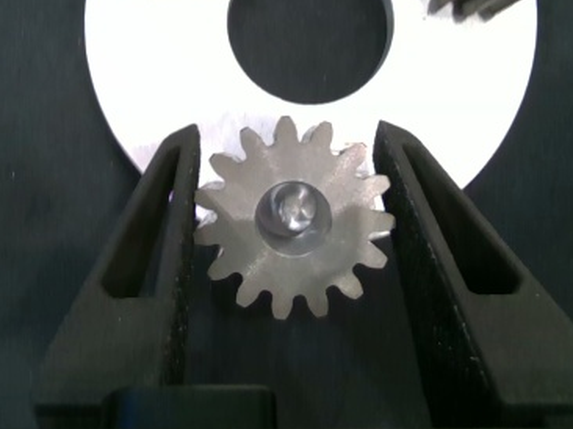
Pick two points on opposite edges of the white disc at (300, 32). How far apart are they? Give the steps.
Physical span: about 13.6 cm
Opposite edges: (86, 32), (536, 34)
Span in pixels = sqrt((536 - 86)^2 + (34 - 32)^2) = 450 px
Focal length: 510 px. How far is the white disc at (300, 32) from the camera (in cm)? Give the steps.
Depth = focal length * physical span / span in pixels = 510 * 13.6 / 450 = 15.4 cm
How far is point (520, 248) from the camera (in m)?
0.160
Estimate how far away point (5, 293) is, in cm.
16.6
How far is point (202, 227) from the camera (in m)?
0.102
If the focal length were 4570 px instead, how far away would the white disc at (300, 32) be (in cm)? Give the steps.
Depth = focal length * physical span / span in pixels = 4570 * 13.6 / 450 = 138.1 cm
